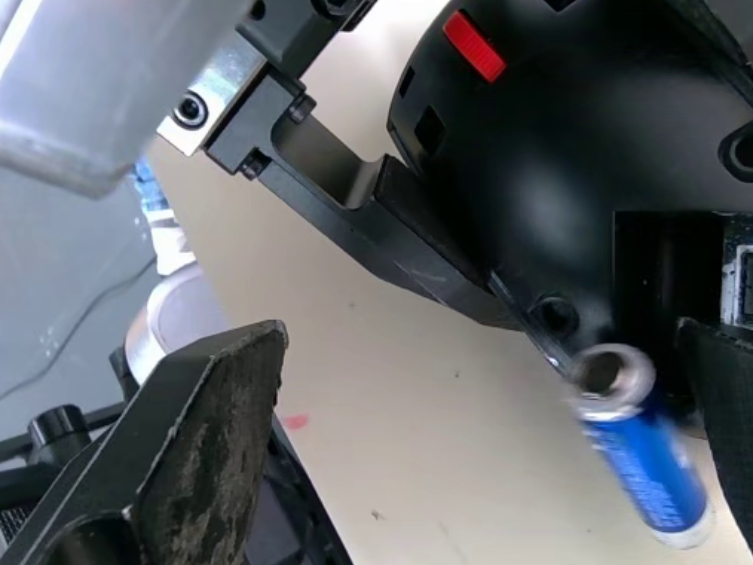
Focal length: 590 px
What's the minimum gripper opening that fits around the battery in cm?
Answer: 1.2
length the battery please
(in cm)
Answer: 3.9
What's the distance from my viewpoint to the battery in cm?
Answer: 9.5
